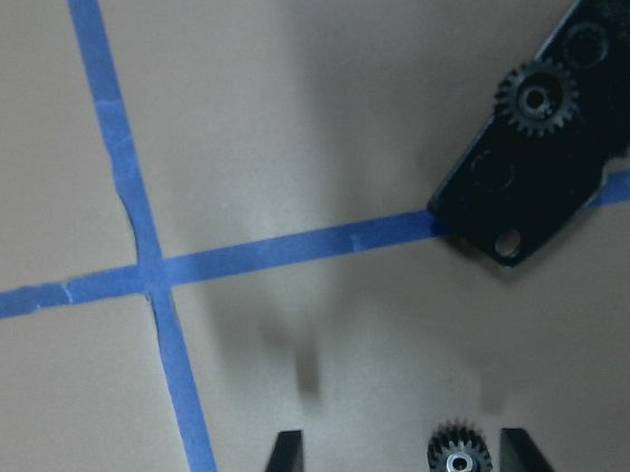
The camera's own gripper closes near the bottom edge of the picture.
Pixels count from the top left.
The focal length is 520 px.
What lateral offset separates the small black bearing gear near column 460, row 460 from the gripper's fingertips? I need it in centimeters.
For the small black bearing gear near column 460, row 460: 2.2 centimeters right.
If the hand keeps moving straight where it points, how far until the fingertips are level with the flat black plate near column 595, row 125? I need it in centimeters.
It's 0.7 centimeters.
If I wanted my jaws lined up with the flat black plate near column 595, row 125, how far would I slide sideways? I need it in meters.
From here, 0.058 meters right.
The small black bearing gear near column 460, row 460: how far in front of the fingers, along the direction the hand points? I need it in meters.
Looks like 0.020 meters.
